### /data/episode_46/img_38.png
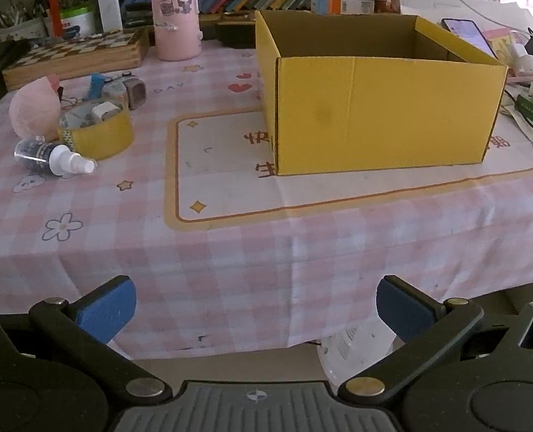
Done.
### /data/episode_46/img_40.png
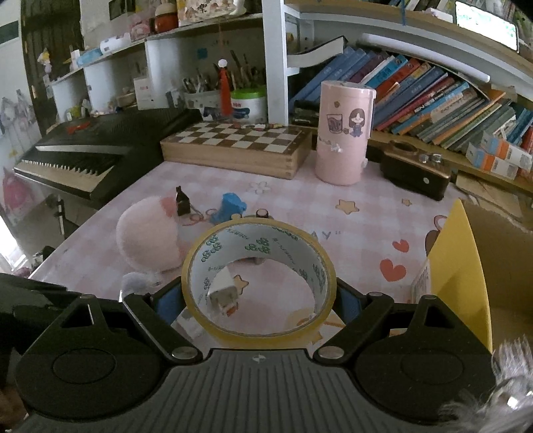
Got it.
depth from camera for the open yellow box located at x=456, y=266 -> Roughly 13.3 cm.
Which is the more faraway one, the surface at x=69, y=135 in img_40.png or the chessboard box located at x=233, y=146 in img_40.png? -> The surface at x=69, y=135 in img_40.png.
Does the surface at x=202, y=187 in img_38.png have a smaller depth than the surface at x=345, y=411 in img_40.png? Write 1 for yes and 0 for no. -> 0
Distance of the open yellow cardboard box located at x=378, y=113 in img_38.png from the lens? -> Roughly 31.8 cm.
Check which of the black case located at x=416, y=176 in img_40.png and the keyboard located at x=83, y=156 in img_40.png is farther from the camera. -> The keyboard.
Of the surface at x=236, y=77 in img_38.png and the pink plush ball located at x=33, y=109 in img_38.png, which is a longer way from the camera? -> The surface at x=236, y=77 in img_38.png.
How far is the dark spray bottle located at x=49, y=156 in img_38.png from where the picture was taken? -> Roughly 34.0 cm.
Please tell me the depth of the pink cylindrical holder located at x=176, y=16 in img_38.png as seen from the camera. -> Roughly 57.0 cm.
